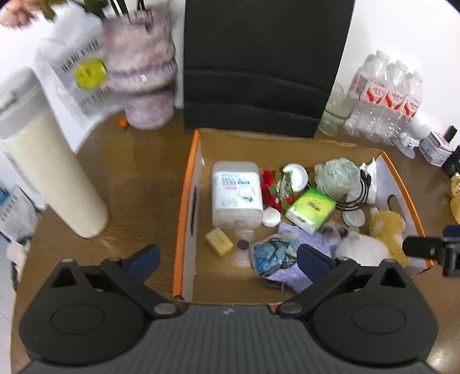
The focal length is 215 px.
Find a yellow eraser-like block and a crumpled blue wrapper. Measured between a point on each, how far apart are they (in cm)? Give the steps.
Yellow eraser-like block: at (219, 242), depth ≈ 26.3 cm
Crumpled blue wrapper: at (271, 255), depth ≈ 23.3 cm
Offset across the image ≈ 6.1 cm
Depth offset = 26.3 - 23.3 = 3.0 cm
Straight-line distance = √(offset across the image² + depth offset²) = √(6.1² + 3.0²) = 6.8 cm
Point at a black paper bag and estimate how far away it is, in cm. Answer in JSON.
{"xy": [265, 63], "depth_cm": 29.6}
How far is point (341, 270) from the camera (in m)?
0.080
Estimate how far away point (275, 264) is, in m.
0.226
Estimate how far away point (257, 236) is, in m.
0.277
